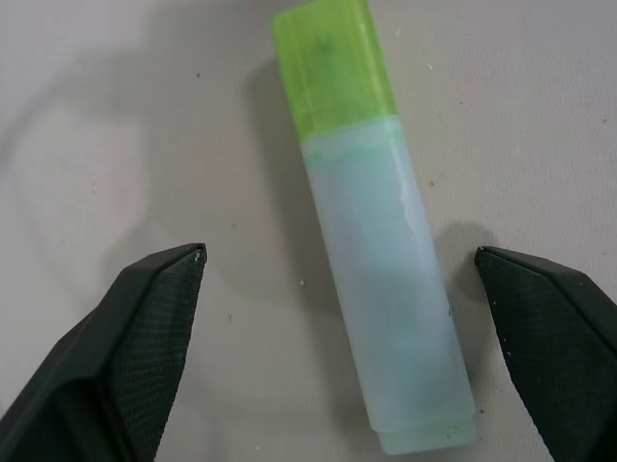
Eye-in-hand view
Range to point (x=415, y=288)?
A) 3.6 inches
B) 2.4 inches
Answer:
A
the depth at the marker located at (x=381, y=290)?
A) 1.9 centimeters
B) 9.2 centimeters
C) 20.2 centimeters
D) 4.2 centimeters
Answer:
B
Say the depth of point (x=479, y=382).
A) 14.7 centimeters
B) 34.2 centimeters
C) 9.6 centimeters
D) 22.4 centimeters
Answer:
C
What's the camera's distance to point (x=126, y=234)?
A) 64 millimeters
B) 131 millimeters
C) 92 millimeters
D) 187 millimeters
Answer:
B
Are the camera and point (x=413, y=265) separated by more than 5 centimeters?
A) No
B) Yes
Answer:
B
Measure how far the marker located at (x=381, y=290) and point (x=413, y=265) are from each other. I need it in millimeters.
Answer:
9 millimeters
